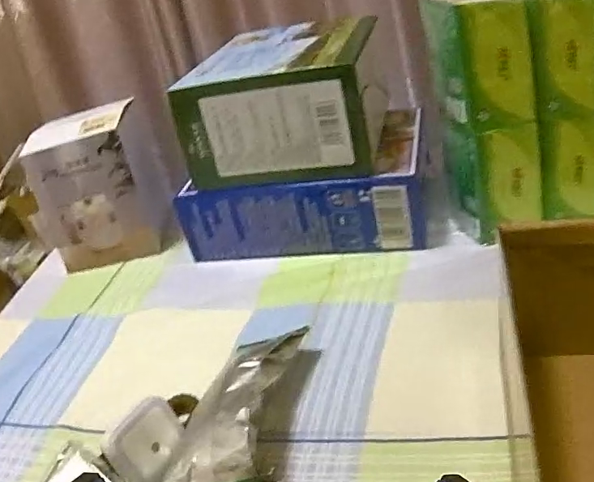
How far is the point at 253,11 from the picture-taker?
1.572m

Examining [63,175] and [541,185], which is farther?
[63,175]

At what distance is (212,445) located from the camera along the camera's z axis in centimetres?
40.5

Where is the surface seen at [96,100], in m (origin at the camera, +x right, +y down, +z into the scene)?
(-0.601, -0.446, 1.760)

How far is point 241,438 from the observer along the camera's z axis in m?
0.396

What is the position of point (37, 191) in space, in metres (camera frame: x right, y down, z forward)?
(-0.324, -0.071, 0.718)

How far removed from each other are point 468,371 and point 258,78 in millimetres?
347

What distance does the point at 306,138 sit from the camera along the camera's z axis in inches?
24.62

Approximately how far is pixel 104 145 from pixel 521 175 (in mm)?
473

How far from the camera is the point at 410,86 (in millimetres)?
1558

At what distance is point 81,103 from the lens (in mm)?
1785

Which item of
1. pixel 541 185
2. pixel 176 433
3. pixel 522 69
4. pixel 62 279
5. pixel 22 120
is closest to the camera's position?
pixel 176 433

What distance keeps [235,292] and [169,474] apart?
272mm

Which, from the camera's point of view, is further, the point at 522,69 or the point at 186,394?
the point at 522,69

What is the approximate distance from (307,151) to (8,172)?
96.6 centimetres

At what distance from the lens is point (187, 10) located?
1.548 metres

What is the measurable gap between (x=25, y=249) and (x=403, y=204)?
3.173ft

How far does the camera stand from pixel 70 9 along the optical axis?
1.622 metres

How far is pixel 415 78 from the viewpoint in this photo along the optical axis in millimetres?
1551

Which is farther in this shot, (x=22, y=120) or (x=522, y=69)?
(x=22, y=120)

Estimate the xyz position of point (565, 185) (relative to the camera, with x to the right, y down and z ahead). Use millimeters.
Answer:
(298, -70, 632)

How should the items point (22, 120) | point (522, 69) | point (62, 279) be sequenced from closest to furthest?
point (522, 69), point (62, 279), point (22, 120)

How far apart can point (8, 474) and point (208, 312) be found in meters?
0.267
